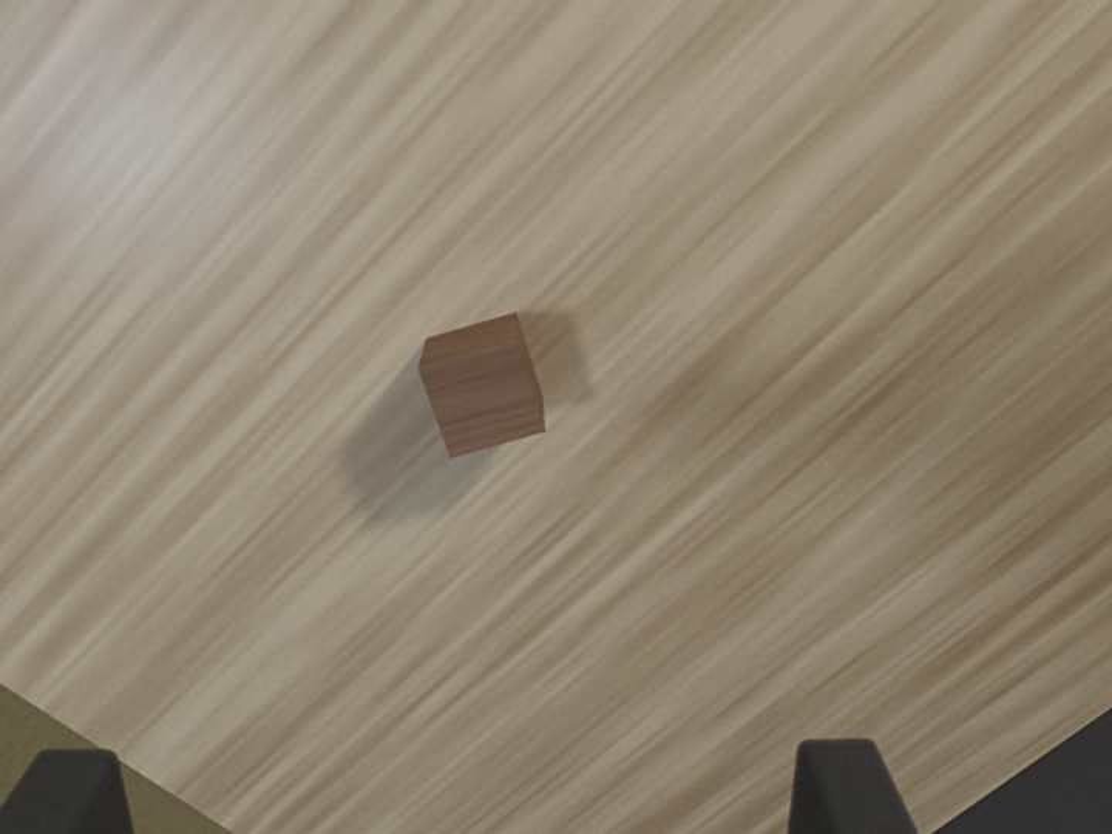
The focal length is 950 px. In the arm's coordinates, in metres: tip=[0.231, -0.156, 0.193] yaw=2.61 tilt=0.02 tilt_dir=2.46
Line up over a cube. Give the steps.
Cube: pixel (482, 385)
Going straight down, the gripper lands at: (487, 420)
Error right in the picture ≈ -0.001 m
Error up in the picture ≈ 0.009 m
Picture right, in the arm's axes = (cos(yaw), sin(yaw)) = (cos(2.61), sin(2.61)) = (-0.862, 0.507)
Picture up, in the arm's axes = (-sin(yaw), cos(yaw)) = (-0.507, -0.862)
Move = error right × picture right + error up × picture up = -0.001 × (-0.862, 0.507) + 0.009 × (-0.507, -0.862) = (-0.004, -0.008) m
Target = tip + move = (0.231, -0.156) + (-0.004, -0.008) = (0.227, -0.164) m
Distance to move = √((-0.004)² + (-0.008)²) = 0.009 m
Lined up already (within 0.02 m)? 0.009 < 0.02, so yes
